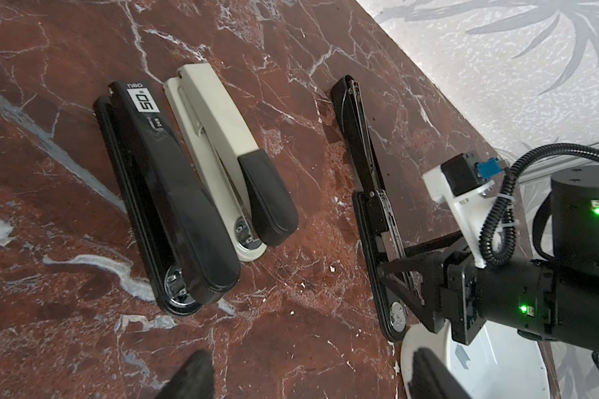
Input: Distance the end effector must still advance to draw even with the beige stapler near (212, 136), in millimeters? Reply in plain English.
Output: Measured along the approach axis, the fingertips are short of the beige stapler near (212, 136) by 154 mm.
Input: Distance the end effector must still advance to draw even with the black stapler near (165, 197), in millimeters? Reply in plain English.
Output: Measured along the approach axis, the fingertips are short of the black stapler near (165, 197) by 114 mm.
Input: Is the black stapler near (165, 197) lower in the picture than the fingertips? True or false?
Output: False.
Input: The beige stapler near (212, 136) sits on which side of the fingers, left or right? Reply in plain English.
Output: In the photo, the beige stapler near (212, 136) is found to the left of the gripper.
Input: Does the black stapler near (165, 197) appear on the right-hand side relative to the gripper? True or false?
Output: false
